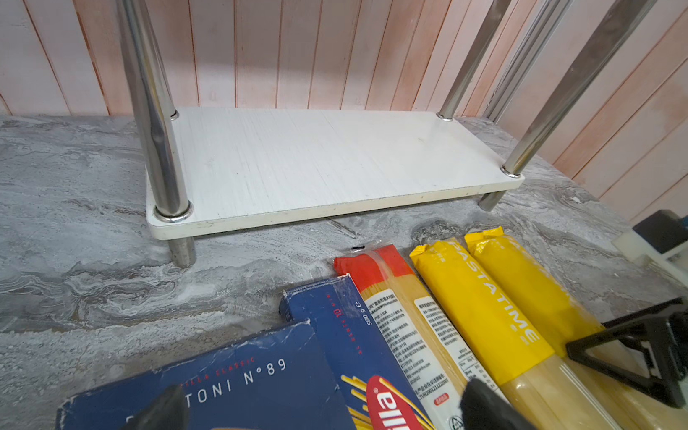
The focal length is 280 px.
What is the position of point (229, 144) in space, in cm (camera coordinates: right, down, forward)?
(-13.3, -7.5, 32.3)

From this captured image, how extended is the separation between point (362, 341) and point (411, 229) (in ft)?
0.687

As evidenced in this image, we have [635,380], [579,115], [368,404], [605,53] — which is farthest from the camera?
[579,115]

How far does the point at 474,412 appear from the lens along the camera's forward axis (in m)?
0.087

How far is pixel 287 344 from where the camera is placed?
181 millimetres

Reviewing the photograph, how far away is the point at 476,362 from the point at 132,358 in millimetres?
293

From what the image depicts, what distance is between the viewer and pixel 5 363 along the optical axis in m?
0.181

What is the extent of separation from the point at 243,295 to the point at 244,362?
10.8 cm

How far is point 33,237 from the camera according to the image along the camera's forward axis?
0.827ft

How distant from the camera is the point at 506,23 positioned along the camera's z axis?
2.336 feet

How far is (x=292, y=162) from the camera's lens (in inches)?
12.94

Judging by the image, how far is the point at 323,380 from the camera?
0.173 metres

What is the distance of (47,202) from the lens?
282mm

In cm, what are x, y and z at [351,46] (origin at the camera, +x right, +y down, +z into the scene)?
(1.3, -30.2, 57.0)

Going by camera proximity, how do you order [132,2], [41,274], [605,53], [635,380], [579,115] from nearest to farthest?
[132,2] < [41,274] < [635,380] < [605,53] < [579,115]

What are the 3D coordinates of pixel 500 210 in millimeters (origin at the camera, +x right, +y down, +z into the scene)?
(264, -5, 499)

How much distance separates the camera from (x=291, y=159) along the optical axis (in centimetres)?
33.3

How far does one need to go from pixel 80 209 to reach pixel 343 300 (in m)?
0.297

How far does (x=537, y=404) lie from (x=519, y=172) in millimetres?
302

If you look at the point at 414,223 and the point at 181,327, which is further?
the point at 414,223

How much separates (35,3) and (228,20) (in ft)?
0.765

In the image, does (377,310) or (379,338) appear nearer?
(379,338)
